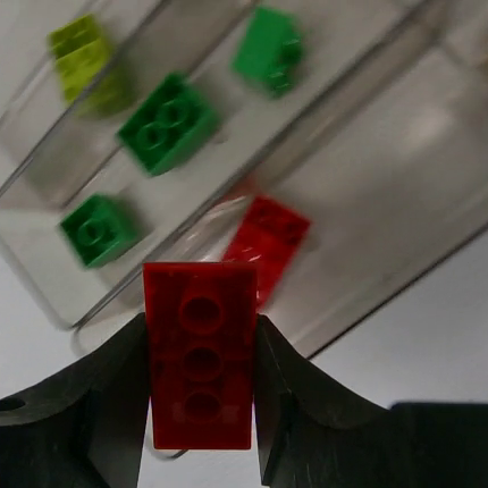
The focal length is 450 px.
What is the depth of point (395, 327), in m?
0.23
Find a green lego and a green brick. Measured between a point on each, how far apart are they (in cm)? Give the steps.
Green lego: pixel (176, 119), depth ≈ 23.6 cm
Green brick: pixel (100, 232), depth ≈ 25.2 cm
Offset in the image plane ≈ 7.3 cm
Depth offset = 25.2 − 23.6 = 1.6 cm
Distance = √(offset in the image plane² + depth offset²) = √(7.3² + 1.6²) = 7.5 cm
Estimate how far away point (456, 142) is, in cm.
21.4
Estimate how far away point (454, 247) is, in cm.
21.8
